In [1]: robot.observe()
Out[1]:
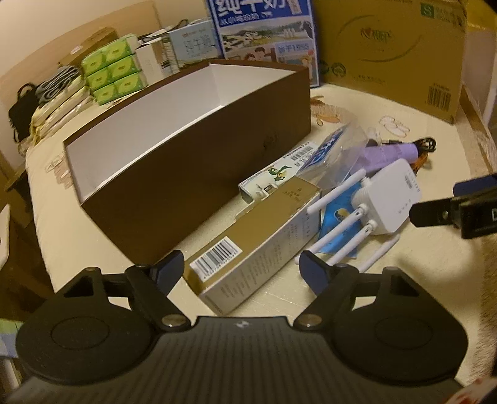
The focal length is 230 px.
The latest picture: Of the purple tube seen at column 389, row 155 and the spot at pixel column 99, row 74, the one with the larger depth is the spot at pixel column 99, row 74.
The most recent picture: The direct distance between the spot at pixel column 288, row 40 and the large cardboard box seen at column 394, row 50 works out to 24cm.
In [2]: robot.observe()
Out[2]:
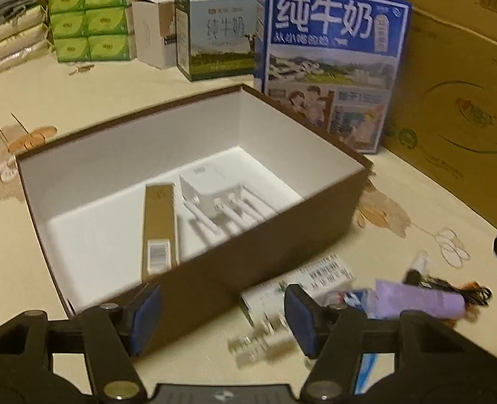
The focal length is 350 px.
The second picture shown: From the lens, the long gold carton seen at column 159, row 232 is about 35cm away.
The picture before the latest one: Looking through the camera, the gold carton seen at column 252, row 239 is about 19cm away.
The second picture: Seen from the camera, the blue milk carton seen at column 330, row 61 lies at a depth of 48cm.
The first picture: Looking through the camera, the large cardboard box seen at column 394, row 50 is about 34cm away.
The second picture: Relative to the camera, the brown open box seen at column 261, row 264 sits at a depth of 34cm.
